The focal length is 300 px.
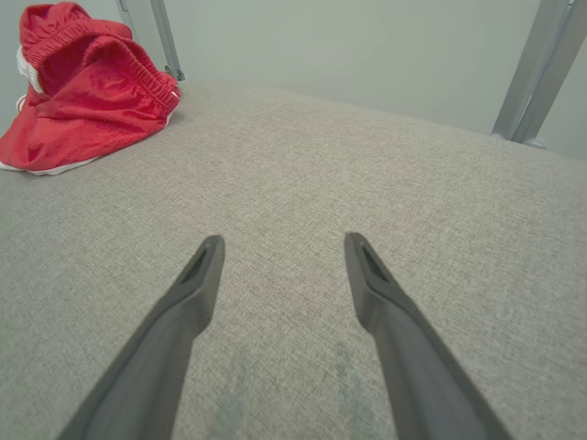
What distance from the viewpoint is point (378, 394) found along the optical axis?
129mm

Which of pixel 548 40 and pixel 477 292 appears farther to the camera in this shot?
pixel 548 40

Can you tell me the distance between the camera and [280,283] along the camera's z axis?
17.2cm

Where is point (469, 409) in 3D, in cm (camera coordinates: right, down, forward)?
(3.2, 3.5, 5.7)

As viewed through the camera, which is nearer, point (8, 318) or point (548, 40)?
point (8, 318)

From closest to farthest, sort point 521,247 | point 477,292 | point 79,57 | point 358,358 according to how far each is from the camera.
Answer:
point 358,358 < point 477,292 < point 521,247 < point 79,57

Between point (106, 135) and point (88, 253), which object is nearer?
point (88, 253)

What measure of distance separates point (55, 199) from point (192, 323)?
10.17 inches

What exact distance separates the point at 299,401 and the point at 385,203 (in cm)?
14.0

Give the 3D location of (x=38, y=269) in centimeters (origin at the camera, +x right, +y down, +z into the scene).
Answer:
(-17.8, 3.5, 19.7)

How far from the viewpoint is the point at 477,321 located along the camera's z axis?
0.492ft

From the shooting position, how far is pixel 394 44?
0.583 meters

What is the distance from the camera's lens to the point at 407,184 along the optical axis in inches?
9.22

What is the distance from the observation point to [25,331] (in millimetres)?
166

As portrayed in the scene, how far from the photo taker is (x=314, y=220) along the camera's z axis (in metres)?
0.208

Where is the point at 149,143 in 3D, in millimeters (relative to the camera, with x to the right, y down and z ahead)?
(-153, -82, 312)

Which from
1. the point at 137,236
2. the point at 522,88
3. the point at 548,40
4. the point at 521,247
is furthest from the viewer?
the point at 522,88

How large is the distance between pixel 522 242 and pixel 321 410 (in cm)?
15.3

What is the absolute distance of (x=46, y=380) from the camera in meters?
0.146

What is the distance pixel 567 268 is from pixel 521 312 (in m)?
0.047

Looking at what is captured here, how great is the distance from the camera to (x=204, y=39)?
0.869 metres

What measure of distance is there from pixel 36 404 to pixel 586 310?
275 mm

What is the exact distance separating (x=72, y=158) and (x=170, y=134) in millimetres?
98
